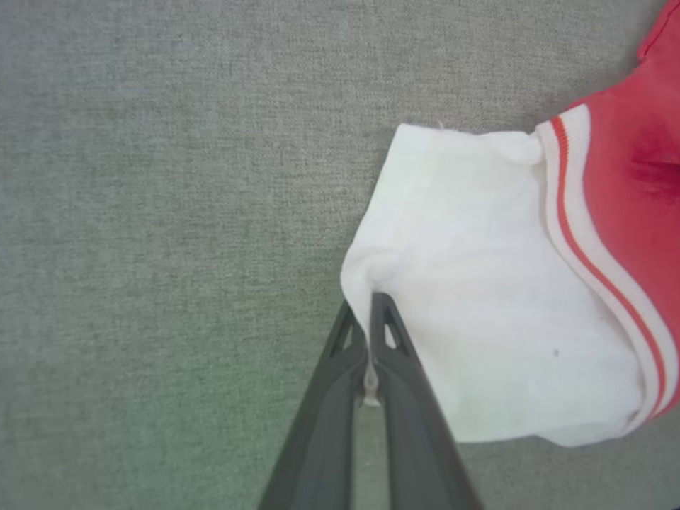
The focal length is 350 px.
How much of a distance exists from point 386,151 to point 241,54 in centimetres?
5.7

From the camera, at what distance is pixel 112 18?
4.49 inches

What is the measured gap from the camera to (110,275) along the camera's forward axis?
110mm

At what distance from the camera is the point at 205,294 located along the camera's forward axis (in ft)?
0.368

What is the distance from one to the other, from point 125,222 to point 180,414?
6.2 centimetres

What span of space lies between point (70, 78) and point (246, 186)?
0.213ft

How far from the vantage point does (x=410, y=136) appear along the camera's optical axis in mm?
111

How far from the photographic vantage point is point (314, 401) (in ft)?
0.217

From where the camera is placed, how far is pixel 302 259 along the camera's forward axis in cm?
11.5

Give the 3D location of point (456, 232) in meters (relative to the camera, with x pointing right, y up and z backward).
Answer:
(0.038, 0.007, -0.110)

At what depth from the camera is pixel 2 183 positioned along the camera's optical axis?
10.9cm

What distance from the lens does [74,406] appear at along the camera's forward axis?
112 millimetres

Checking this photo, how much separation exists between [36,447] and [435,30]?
7.52 inches

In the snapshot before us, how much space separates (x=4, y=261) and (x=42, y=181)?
0.085ft

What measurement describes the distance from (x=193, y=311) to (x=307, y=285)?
0.035 metres

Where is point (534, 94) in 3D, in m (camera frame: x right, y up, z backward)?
(0.072, 0.060, -0.119)

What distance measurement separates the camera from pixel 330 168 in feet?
0.378

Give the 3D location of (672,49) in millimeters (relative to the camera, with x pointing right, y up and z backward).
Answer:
(136, 85, -121)
